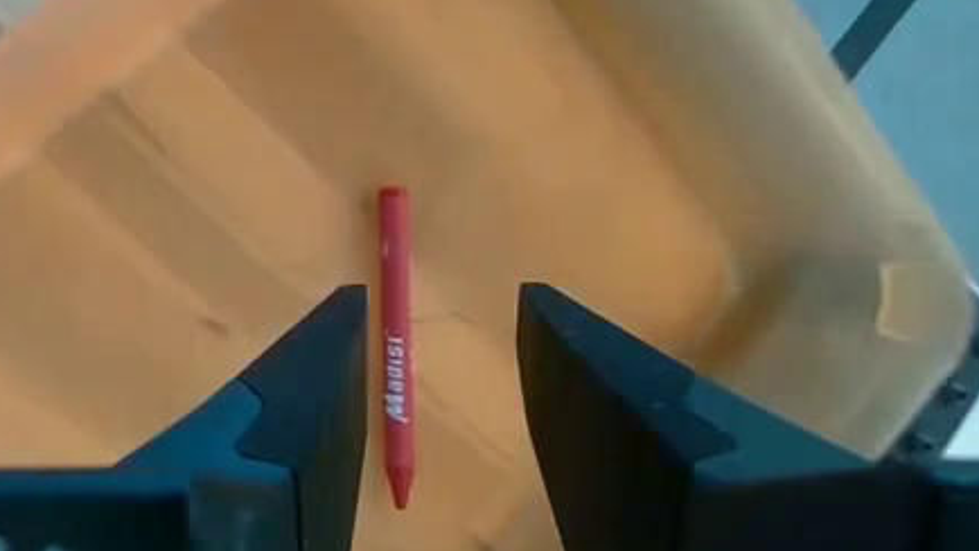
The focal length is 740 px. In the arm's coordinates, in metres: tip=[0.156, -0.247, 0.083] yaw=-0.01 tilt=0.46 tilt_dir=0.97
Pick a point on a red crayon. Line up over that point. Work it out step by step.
Red crayon: pixel (393, 195)
Spot straight below the gripper: (331, 266)
Gap right in the picture: about 0.016 m
Gap up in the picture: about 0.019 m
Picture right, in the arm's axes = (cos(yaw), sin(yaw)) = (cos(-0.01), sin(-0.01)) = (1.000, -0.010)
Picture up, in the arm's axes = (-sin(yaw), cos(yaw)) = (0.010, 1.000)
Move = gap right * picture right + gap up * picture up = 0.016 * (1.000, -0.010) + 0.019 * (0.010, 1.000) = (0.016, 0.019) m
New position = tip + move = (0.156, -0.247) + (0.016, 0.019) = (0.172, -0.228) m
Distance to move = sqrt(0.016^2 + 0.019^2) = 0.025 m
Lined up already (within 0.02 m)? 0.025 >= 0.02, so no
